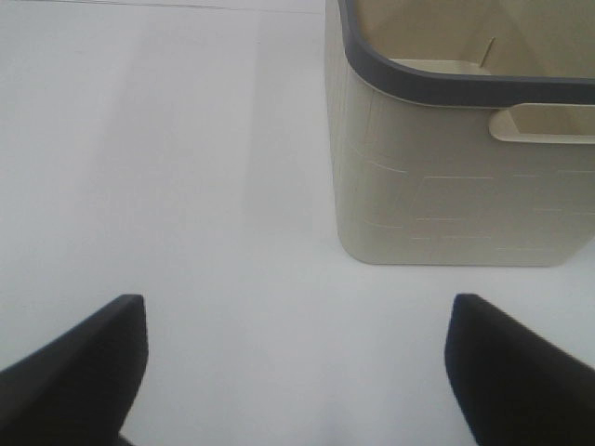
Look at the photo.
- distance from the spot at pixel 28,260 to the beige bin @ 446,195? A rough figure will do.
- 35 cm
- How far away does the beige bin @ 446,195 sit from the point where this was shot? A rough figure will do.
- 33 cm
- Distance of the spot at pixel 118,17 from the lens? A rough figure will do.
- 63 cm
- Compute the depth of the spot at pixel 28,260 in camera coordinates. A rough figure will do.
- 40 cm
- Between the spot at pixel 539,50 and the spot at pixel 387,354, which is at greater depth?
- the spot at pixel 539,50
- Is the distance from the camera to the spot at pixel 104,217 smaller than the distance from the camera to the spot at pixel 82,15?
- yes
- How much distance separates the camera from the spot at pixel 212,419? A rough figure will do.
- 33 cm
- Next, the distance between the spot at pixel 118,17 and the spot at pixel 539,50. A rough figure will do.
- 52 cm
